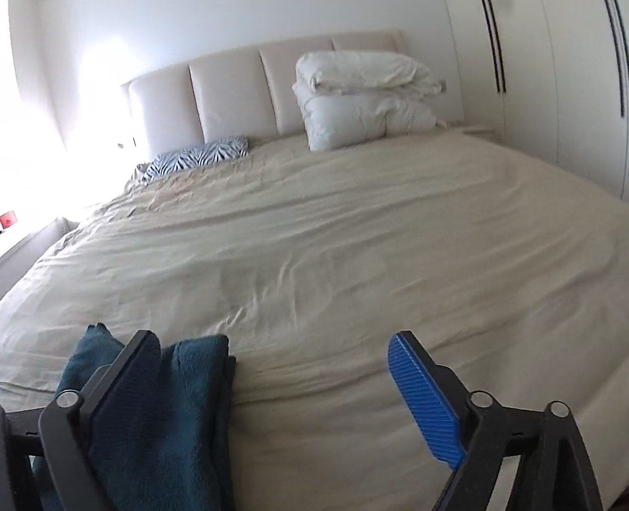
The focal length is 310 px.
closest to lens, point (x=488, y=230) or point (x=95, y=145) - Point (x=488, y=230)
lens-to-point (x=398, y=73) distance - 1.23 meters
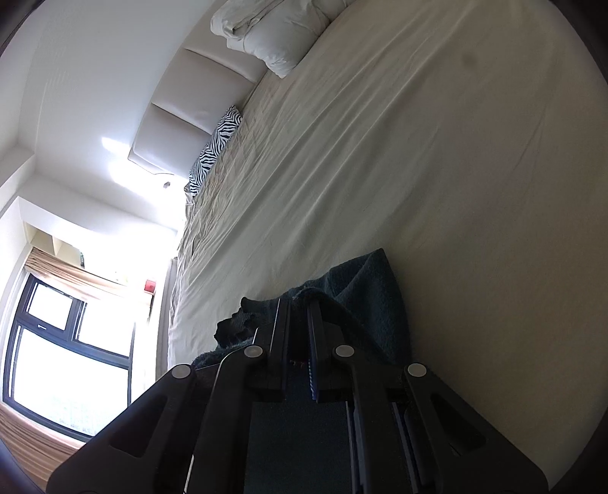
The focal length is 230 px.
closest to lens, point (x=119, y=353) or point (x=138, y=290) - Point (x=119, y=353)
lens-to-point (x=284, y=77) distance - 0.79 meters
